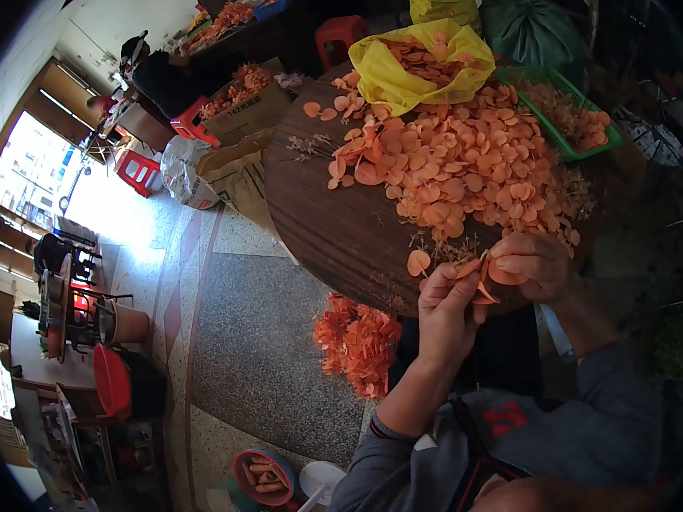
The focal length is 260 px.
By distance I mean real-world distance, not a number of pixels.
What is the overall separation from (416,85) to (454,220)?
30.0cm

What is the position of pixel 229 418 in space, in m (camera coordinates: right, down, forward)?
(-0.644, 0.915, 1.173)

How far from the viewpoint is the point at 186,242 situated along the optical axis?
165.5 cm

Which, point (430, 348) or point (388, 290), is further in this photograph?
point (388, 290)

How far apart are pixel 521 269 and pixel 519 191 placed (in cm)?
26.5

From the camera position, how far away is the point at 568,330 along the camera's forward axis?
24.5cm

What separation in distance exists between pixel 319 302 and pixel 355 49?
104.0 cm

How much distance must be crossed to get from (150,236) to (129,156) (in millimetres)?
837

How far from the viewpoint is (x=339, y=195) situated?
1.753ft

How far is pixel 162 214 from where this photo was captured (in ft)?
6.112

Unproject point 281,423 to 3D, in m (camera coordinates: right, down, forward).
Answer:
(-0.305, 0.829, 1.081)

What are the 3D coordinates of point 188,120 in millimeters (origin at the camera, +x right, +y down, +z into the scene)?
(-1094, -958, 1443)

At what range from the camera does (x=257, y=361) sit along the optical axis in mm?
1227

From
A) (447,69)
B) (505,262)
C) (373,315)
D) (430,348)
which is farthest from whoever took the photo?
(373,315)

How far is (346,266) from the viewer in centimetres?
48.0

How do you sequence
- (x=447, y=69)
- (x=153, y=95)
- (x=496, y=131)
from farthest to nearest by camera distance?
(x=153, y=95) → (x=447, y=69) → (x=496, y=131)

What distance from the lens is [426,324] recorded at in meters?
0.251

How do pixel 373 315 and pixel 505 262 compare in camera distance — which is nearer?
pixel 505 262

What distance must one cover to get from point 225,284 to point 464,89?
57.33 inches

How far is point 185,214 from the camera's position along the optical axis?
5.745 ft

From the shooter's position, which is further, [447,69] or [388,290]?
[447,69]

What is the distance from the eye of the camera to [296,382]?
3.689 ft

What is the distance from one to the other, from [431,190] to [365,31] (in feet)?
5.280
